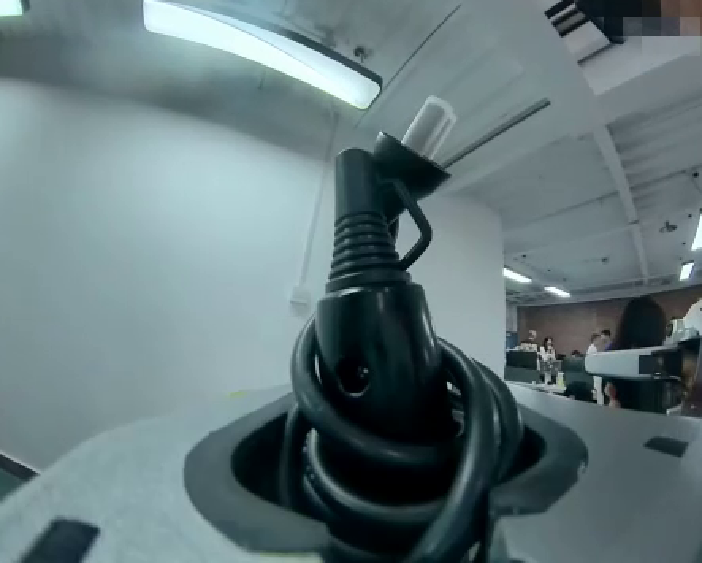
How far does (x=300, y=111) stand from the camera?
144.4cm

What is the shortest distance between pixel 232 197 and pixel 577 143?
2435mm

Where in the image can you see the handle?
[373, 384]

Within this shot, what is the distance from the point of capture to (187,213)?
110.2cm

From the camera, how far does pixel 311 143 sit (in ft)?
4.768

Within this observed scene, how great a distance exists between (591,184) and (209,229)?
3.084m

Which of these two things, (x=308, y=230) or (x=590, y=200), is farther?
(x=590, y=200)

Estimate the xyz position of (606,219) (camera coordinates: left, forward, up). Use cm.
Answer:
(-305.9, 187.4, 70.4)

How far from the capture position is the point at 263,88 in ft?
4.382

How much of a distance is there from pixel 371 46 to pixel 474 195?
5.800 feet

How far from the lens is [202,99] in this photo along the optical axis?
45.58 inches

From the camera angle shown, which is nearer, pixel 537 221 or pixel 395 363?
pixel 395 363

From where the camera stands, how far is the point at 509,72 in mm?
893

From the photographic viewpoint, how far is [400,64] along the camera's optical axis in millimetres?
1057

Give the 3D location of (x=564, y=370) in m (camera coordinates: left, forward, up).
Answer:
(-3.219, 2.732, -1.458)

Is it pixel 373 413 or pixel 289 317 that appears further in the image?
pixel 289 317

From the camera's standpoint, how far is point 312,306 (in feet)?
4.394

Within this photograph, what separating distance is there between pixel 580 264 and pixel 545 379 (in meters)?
2.250
